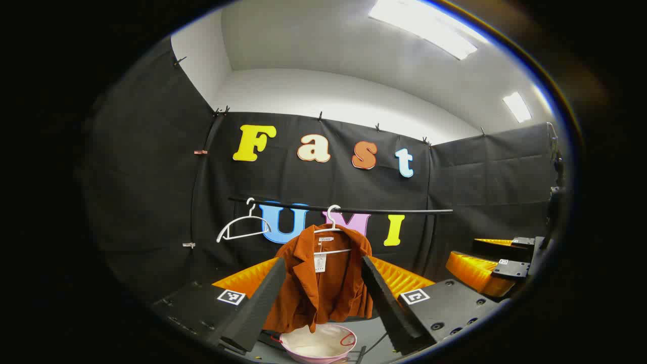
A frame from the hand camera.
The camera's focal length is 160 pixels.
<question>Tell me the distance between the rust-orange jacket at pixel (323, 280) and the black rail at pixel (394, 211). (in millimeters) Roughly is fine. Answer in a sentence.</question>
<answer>That's roughly 414 millimeters.</answer>
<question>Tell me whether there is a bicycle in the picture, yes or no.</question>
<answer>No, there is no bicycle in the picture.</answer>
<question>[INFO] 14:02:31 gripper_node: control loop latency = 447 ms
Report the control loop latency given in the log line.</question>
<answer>447 ms</answer>
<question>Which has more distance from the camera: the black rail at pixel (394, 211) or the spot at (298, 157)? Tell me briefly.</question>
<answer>The spot at (298, 157).</answer>
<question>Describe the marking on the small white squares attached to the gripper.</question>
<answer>Each white square carries a black, blocky printed marker pattern.</answer>
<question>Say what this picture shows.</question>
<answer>A fisheye view shows a gripper in front of a rust-orange jacket on a white hanger, with an empty hanger beside it, a basin below, and colourful letters on a black cloth backdrop.</answer>
